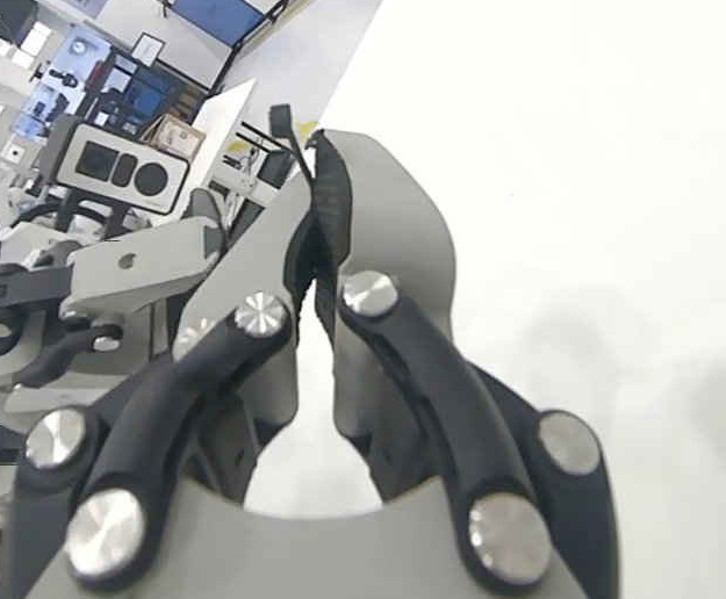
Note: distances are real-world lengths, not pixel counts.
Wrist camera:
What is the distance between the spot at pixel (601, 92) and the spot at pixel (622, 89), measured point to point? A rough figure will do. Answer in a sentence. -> Measured point to point, the spot at pixel (601, 92) and the spot at pixel (622, 89) are 12 millimeters apart.
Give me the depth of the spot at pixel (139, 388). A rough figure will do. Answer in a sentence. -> From the viewpoint of this photo, the spot at pixel (139, 388) is 81 millimeters away.
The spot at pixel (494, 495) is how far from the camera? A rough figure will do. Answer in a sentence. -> From the viewpoint of this photo, the spot at pixel (494, 495) is 71 millimeters away.
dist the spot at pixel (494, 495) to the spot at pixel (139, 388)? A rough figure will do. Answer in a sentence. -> The spot at pixel (494, 495) and the spot at pixel (139, 388) are 51 millimeters apart.
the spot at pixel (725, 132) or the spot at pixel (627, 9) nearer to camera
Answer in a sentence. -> Of the spot at pixel (725, 132) and the spot at pixel (627, 9), the lower depth value goes to the spot at pixel (725, 132).
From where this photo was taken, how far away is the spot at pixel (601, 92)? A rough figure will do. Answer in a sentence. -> The spot at pixel (601, 92) is at a depth of 278 millimeters.
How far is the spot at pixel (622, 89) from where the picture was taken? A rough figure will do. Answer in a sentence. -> Seen from the camera, the spot at pixel (622, 89) lies at a depth of 268 millimeters.
